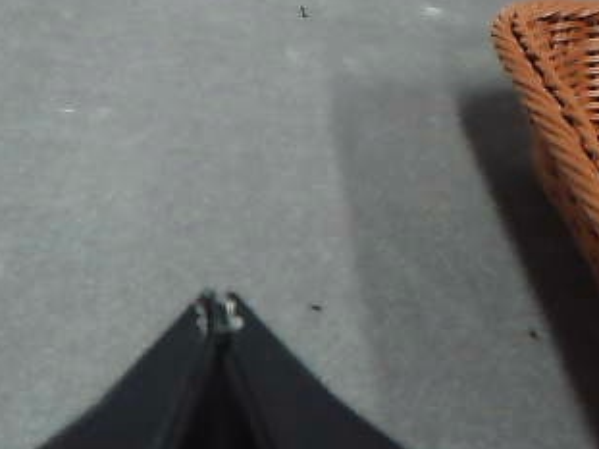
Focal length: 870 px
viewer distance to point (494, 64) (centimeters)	47.1
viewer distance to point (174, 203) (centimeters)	35.1
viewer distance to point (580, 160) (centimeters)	28.3
